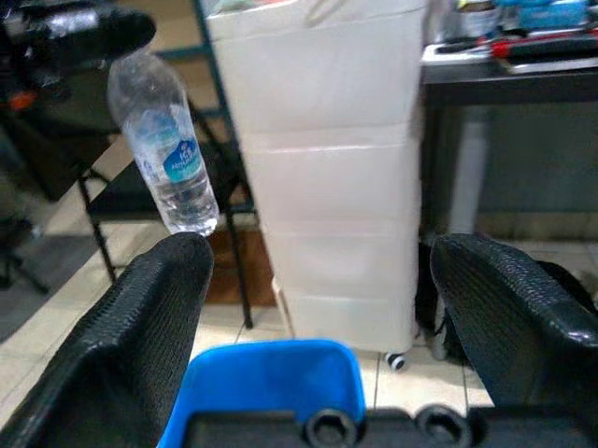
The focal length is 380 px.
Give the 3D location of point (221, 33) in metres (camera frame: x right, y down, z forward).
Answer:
(-0.111, -0.271, 0.546)

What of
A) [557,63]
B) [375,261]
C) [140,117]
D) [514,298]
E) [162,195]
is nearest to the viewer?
[514,298]

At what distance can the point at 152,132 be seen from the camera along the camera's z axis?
1.005 feet

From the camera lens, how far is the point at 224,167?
0.896 m

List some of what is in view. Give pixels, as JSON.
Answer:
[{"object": "clear plastic water bottle", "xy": [166, 144]}]

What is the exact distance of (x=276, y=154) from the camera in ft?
2.082

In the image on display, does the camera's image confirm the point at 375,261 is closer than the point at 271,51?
No

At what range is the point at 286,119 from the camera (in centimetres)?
59.3

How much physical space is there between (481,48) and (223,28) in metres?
0.362

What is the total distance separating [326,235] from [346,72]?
296 millimetres

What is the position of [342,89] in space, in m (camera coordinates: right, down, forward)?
(0.063, -0.188, 0.542)

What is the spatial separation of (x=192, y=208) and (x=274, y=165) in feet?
0.995

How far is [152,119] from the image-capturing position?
0.986ft

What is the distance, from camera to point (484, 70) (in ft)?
1.546

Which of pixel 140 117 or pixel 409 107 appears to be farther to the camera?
pixel 409 107

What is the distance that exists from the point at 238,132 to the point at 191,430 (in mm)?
624

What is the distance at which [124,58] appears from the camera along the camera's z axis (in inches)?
10.03

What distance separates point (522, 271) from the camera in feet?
0.236
